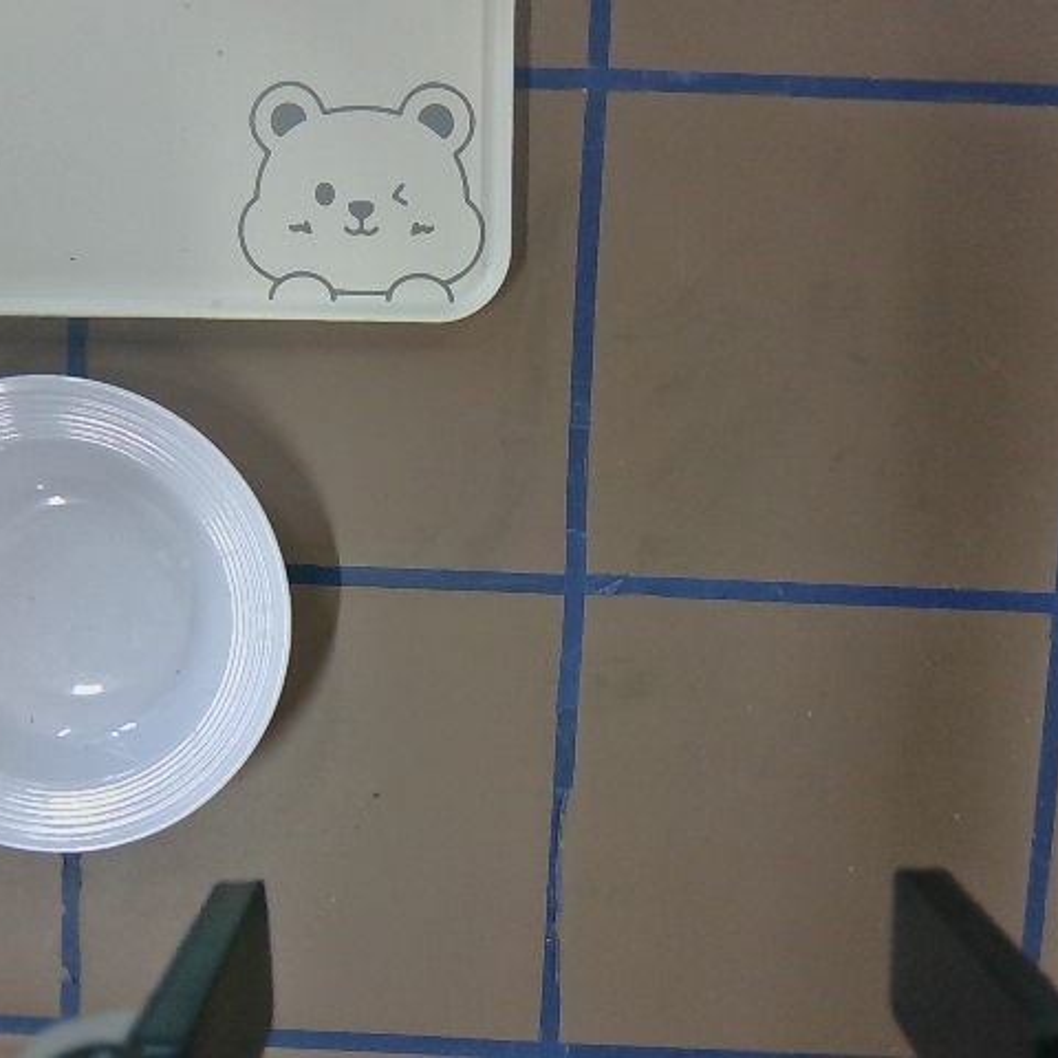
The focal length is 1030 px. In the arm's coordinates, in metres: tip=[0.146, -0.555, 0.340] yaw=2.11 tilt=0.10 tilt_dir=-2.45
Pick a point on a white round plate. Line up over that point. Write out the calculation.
White round plate: pixel (49, 583)
Going straight down, the gripper lands at: (536, 635)
Gap right in the image ≈ -0.236 m
Gap up in the image ≈ 0.033 m
Image right, in the arm's axes = (cos(yaw), sin(yaw)) = (cos(2.11), sin(2.11)) = (-0.513, 0.858)
Image up, in the arm's axes = (-sin(yaw), cos(yaw)) = (-0.858, -0.513)
Move = gap right · image right + gap up · image up = -0.236 · (-0.513, 0.858) + 0.033 · (-0.858, -0.513) = (0.093, -0.219) m
Target = tip + move = (0.146, -0.555) + (0.093, -0.219) = (0.239, -0.774) m
Length of the move = √(0.093² + (-0.219)²) = 0.238 m
Lined up already (within 0.02 m)? 0.238 ≥ 0.02, so no
